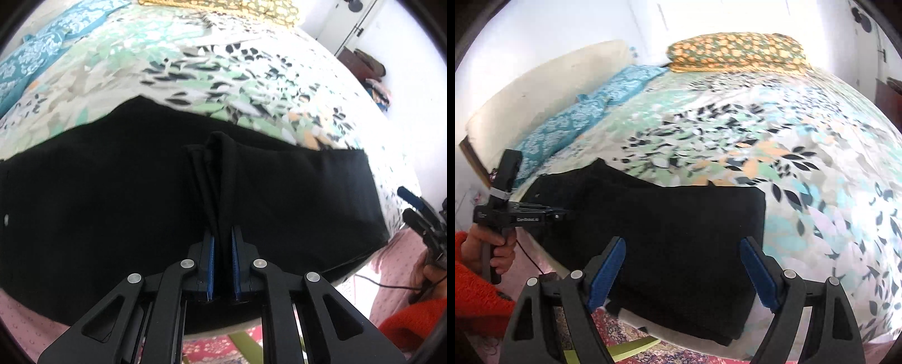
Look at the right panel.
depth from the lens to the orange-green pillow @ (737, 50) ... 28 inches.
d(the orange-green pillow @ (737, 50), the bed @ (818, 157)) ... 35 inches.
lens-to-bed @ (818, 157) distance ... 10 inches.
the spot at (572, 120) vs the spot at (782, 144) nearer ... The spot at (782, 144).
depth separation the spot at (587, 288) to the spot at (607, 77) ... 42 inches.
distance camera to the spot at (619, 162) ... 16 inches.
